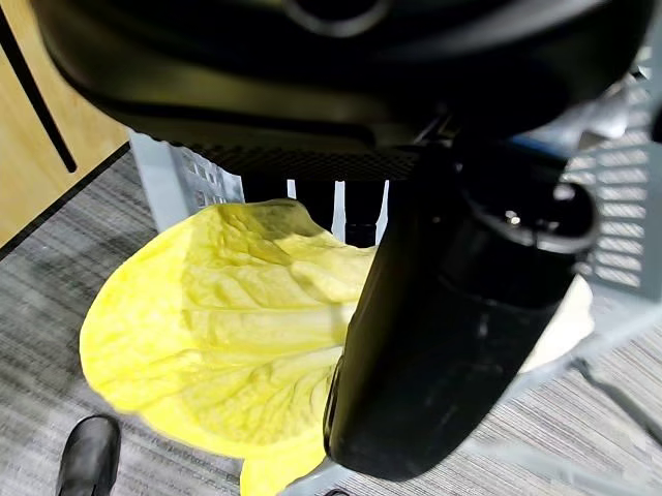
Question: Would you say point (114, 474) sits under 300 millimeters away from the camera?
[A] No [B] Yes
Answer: [A]

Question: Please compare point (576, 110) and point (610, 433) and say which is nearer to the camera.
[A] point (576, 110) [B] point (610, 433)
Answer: [A]

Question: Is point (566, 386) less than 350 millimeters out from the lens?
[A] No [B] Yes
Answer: [A]

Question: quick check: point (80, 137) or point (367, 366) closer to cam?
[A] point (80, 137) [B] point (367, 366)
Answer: [B]

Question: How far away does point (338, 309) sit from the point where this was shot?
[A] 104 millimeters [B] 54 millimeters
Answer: [A]

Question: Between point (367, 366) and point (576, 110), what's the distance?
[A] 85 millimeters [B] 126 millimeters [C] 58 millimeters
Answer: [C]

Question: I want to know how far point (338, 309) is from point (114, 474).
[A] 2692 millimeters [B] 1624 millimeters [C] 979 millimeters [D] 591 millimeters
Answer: [D]

